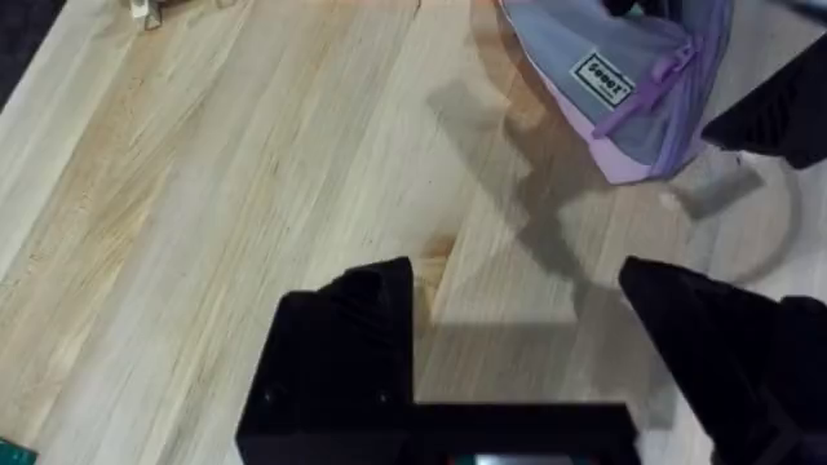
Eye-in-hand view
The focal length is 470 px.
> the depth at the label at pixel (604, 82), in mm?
277 mm.
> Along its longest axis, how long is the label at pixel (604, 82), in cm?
3.5 cm.
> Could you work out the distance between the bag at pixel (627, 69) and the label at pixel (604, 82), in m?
0.015 m.
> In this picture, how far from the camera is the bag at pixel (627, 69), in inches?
10.4 in.
